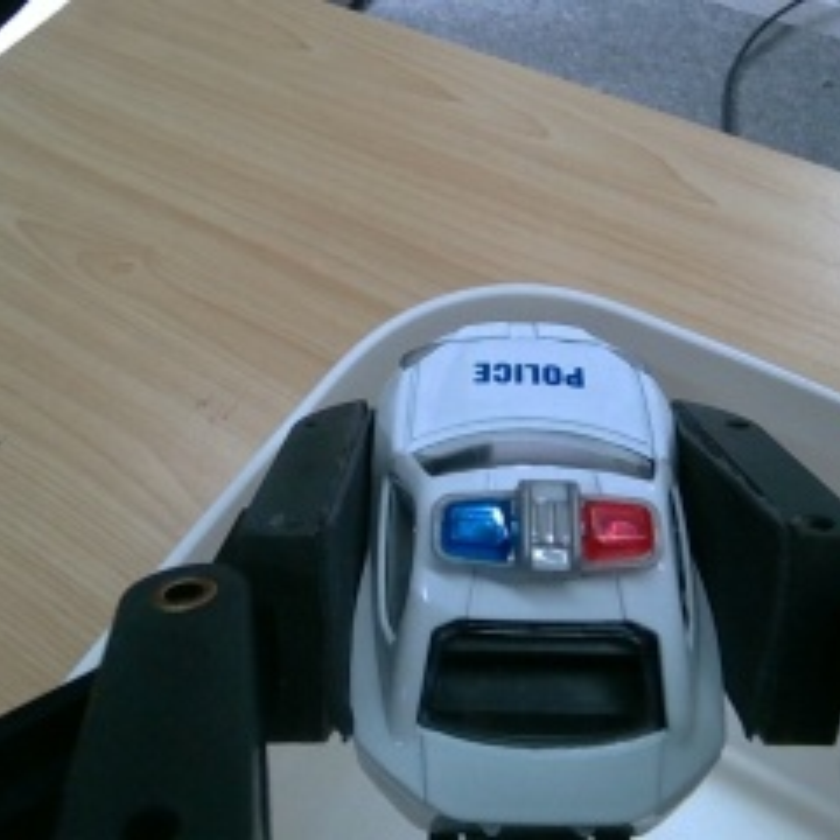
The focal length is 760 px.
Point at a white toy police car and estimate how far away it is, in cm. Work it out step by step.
Pixel: (540, 684)
Opposite edges: (365, 577), (694, 577)
Size in pixels = 694 - 365 = 329 px
Actual size: about 3.8 cm
Depth = focal length * actual size / size in pixels = 760 * 3.8 / 329 = 8.8 cm
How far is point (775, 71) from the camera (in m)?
1.34
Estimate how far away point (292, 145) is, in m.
0.36
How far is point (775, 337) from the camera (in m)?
0.30
